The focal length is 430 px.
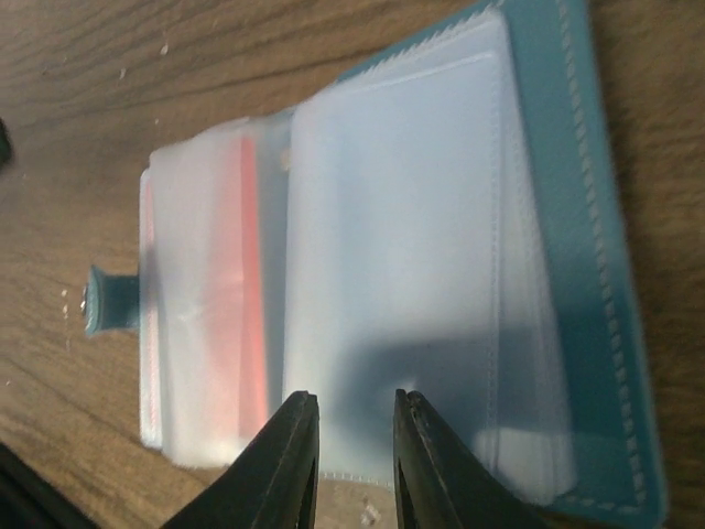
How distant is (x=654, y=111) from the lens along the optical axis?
8.0 cm

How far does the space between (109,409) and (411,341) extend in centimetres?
15.2

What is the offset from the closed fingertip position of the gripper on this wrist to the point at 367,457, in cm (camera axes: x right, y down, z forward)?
(0.2, 1.0, 0.4)

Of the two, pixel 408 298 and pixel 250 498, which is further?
pixel 408 298

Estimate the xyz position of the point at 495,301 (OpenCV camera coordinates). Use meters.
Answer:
(0.028, 0.007, 0.083)

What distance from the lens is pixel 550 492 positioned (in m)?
0.078

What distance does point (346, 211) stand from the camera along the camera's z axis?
100 millimetres

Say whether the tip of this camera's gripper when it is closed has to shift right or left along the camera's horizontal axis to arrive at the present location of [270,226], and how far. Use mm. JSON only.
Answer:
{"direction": "left", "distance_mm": 23}

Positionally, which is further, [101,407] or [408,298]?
[101,407]

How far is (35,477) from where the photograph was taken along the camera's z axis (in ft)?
0.712

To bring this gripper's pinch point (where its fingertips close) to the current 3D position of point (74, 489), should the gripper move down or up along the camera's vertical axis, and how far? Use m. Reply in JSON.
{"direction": "down", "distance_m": 0.068}

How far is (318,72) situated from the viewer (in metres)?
0.128

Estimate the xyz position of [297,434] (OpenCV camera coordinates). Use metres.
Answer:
(-0.009, 0.029, 0.074)

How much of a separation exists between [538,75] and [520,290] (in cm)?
4.1

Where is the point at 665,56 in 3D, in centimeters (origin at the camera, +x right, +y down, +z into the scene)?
(5.9, -3.9, 8.0)

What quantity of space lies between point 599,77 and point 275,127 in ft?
0.255

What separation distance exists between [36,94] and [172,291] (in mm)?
207

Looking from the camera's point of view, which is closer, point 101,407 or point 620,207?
point 620,207

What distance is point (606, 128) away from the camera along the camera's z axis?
84 millimetres

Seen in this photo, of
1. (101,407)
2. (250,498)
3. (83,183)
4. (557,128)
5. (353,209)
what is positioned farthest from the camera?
(83,183)

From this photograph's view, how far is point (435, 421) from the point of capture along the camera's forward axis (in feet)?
0.252

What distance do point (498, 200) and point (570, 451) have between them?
0.048m

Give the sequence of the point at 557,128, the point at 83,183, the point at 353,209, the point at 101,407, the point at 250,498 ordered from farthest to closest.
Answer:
the point at 83,183 > the point at 101,407 > the point at 353,209 > the point at 557,128 > the point at 250,498

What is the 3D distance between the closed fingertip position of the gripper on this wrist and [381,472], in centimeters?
1.5

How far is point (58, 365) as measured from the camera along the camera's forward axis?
0.210m

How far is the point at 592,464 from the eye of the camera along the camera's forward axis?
2.96 inches

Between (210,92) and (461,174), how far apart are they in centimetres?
11.2
